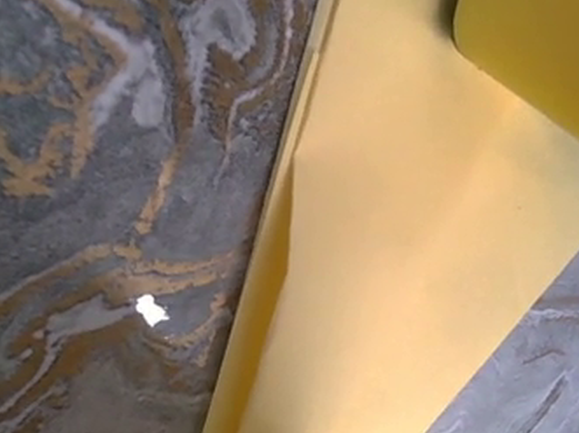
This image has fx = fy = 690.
[request] What distance is the spot at <286, 426> from the camera at (millimetres)? Reply in plain English.
[reply] About 93 mm from the camera.
[request] I want the one farther from the camera, the spot at <291, 355> or the spot at <578, 231>. Reply in plain English.
[reply] It would be the spot at <578, 231>.
[request] If I'm looking through this camera, how far away is the spot at <214, 98> (millimetres)? Reply in plain English.
[reply] The camera is 71 mm from the spot at <214, 98>.
[request] Depth reading at the spot at <49, 362> (millimetres)? Reply in plain English.
[reply] Looks like 66 mm.
[request] What's the spatial distance between the spot at <560, 41> and the spot at <49, 362> (millimetres)? Reply in plain English.
[reply] roughly 64 mm
[request] Need depth of the spot at <345, 306> from the camera. Measure in millimetres. Reply in plain English.
[reply] Around 95 mm.
[request] camera to the spot at <560, 41> distance pls
Measure in millimetres. Reply in plain English.
[reply] 77 mm.
